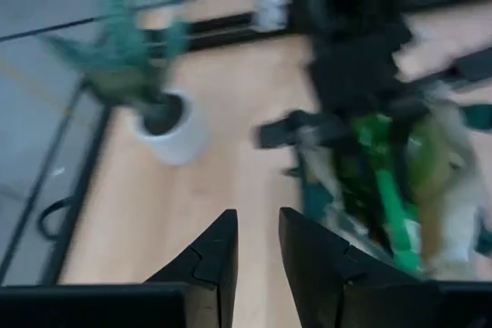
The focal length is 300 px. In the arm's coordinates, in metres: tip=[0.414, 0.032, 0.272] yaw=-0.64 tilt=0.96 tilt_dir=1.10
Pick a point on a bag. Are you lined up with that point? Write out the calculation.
Bag: pixel (410, 179)
Going straight down, the gripper lands at: (295, 314)
Error right in the image: about 0.101 m
Error up in the image: about 0.068 m
Image right, in the arm's axes = (cos(yaw), sin(yaw)) = (cos(-0.64), sin(-0.64)) = (0.802, -0.597)
Image up, in the arm's axes = (-sin(yaw), cos(yaw)) = (0.597, 0.802)
Move = error right * image right + error up * image up = 0.101 * (0.802, -0.597) + 0.068 * (0.597, 0.802) = (0.122, -0.006) m
New position = tip + move = (0.414, 0.032) + (0.122, -0.006) = (0.536, 0.026) m
Distance to move = sqrt(0.122^2 + (-0.006)^2) = 0.122 m
Lined up (within 0.02 m)? 0.122 >= 0.02, so no
